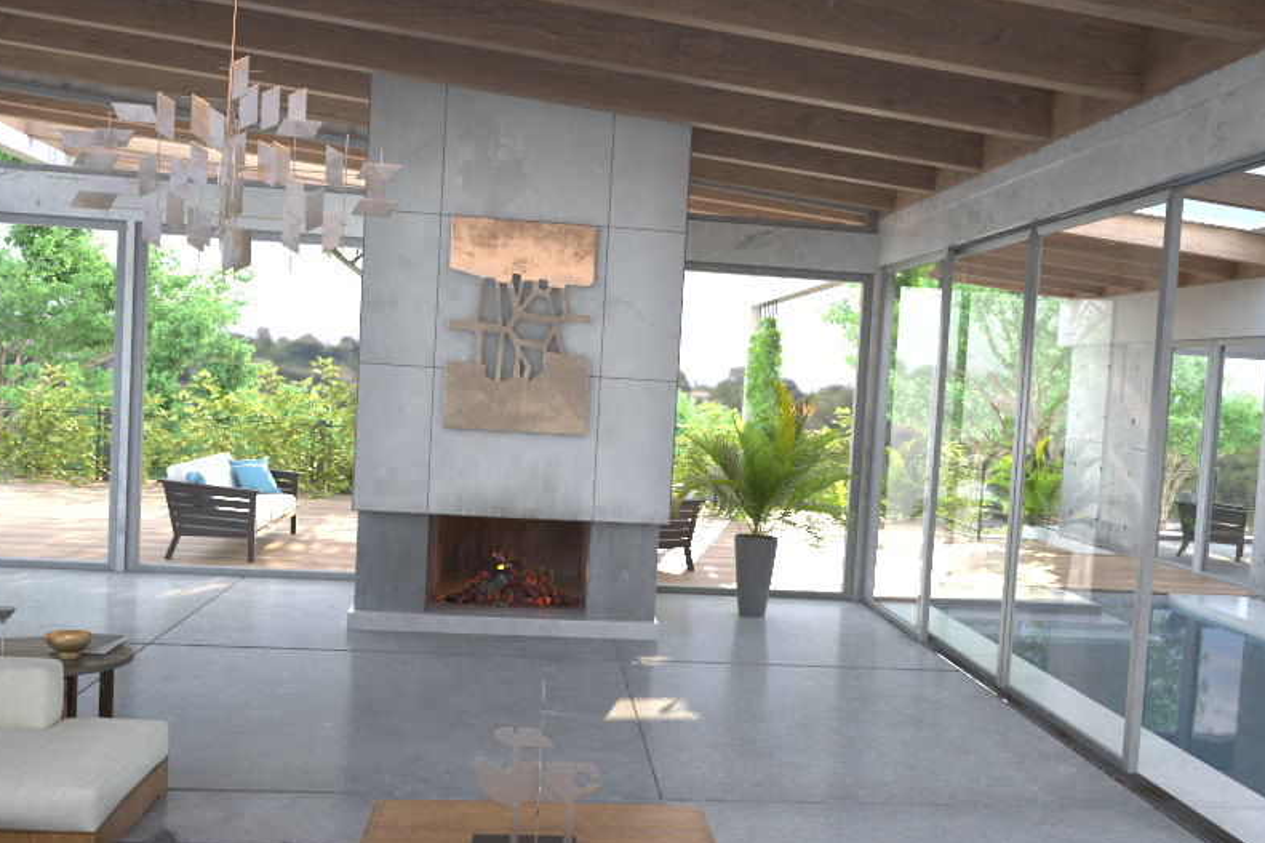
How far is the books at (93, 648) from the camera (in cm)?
604.7
